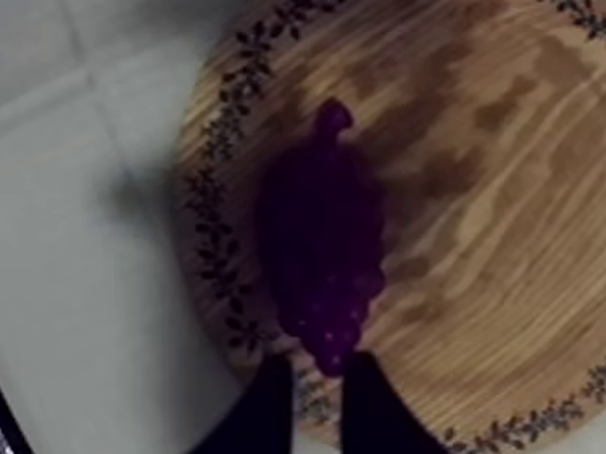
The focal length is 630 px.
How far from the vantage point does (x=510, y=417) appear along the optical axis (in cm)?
32.8

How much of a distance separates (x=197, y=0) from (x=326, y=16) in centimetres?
7.1

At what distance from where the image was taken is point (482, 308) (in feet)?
1.085

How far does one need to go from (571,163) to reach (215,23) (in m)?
0.211

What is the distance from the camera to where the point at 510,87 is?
325 mm

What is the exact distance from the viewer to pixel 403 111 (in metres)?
0.327

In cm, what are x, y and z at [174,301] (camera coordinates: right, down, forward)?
(-6.9, 4.0, 33.2)

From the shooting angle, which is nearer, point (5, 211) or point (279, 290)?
point (279, 290)

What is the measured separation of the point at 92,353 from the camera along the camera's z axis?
33.3cm

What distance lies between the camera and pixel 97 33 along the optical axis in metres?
0.322

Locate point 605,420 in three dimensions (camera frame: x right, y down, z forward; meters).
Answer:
(0.183, 0.119, 0.338)

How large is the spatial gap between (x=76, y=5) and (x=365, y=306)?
0.746 feet

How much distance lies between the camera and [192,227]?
32.2 cm

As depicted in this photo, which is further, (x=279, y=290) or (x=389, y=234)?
(x=389, y=234)

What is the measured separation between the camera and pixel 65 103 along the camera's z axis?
32.5 centimetres

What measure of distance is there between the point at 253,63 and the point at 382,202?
99mm

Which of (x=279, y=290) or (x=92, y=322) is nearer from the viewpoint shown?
(x=279, y=290)

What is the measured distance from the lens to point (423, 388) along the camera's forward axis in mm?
331

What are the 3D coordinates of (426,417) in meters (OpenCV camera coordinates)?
(0.067, 0.105, 0.329)

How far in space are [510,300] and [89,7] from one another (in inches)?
11.23

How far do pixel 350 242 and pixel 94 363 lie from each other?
0.163 metres
